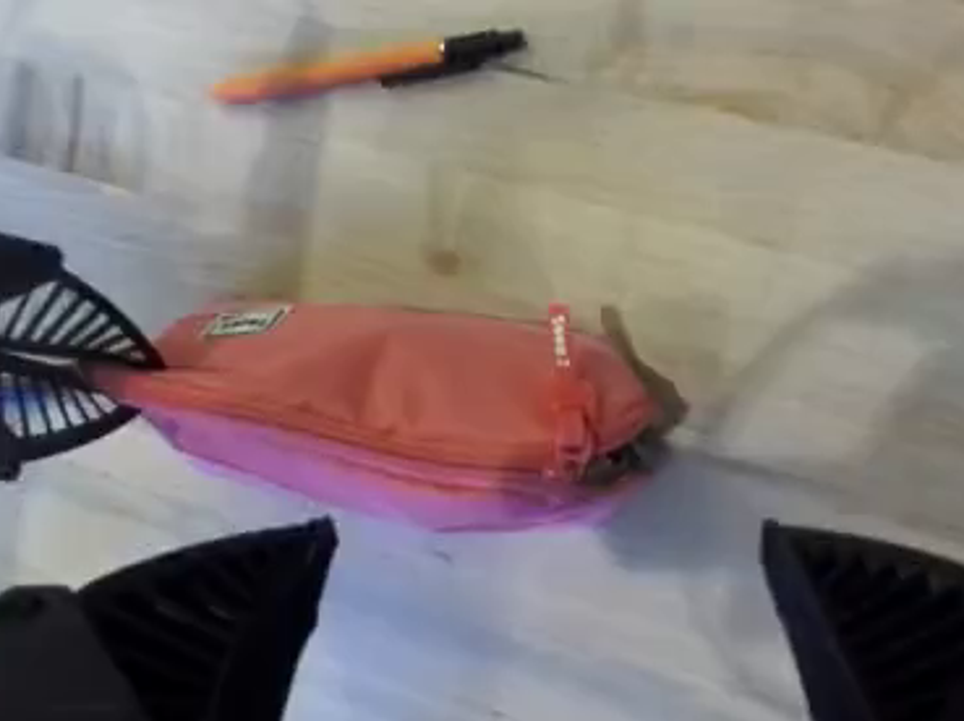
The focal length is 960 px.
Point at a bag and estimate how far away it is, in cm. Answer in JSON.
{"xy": [387, 393], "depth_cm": 34.9}
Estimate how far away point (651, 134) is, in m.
0.386
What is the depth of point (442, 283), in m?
0.416
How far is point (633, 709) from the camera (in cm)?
41.6
